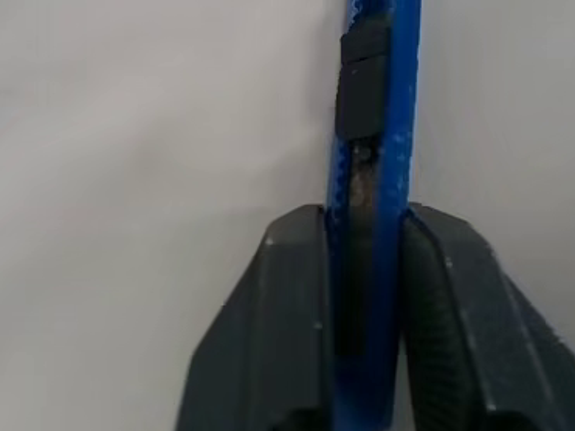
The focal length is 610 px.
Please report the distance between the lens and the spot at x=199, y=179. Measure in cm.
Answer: 10 cm
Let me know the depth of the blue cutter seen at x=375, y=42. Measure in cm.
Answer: 10 cm
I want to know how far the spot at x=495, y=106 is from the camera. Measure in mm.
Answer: 96 mm
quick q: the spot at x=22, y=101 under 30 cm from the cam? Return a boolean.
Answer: True
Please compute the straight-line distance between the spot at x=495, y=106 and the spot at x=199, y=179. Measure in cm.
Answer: 5 cm
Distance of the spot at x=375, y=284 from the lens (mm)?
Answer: 87 mm
